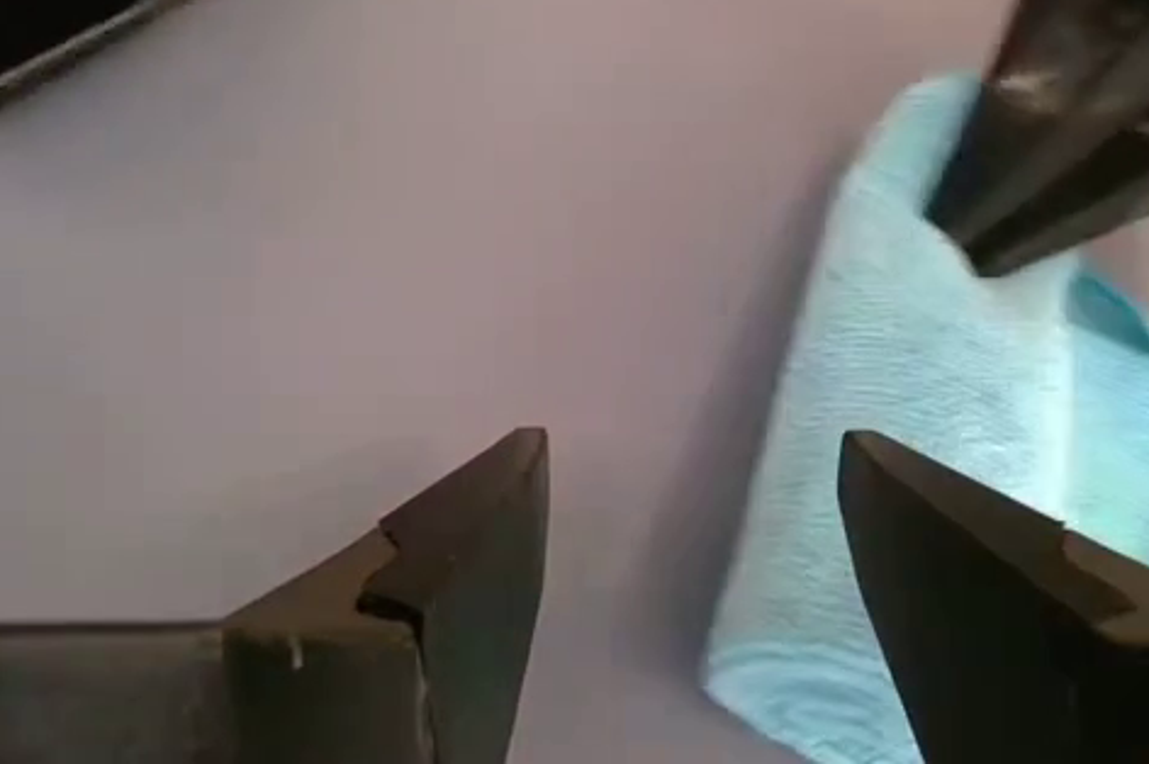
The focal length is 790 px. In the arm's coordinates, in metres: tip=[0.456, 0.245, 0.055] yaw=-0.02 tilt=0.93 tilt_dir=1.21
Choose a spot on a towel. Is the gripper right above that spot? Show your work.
Towel: pixel (1013, 373)
Spot straight below the gripper: (548, 549)
Error right in the image ≈ 0.098 m
Error up in the image ≈ 0.042 m
Image right, in the arm's axes = (cos(yaw), sin(yaw)) = (cos(-0.02), sin(-0.02)) = (1.000, -0.020)
Image up, in the arm's axes = (-sin(yaw), cos(yaw)) = (0.020, 1.000)
Move = error right * image right + error up * image up = 0.098 * (1.000, -0.020) + 0.042 * (0.020, 1.000) = (0.099, 0.040) m
Target = tip + move = (0.456, 0.245) + (0.099, 0.040) = (0.555, 0.285) m
Length of the move = sqrt(0.099^2 + 0.040^2) = 0.107 m
Lined up (within 0.02 m)? 0.107 >= 0.02, so no
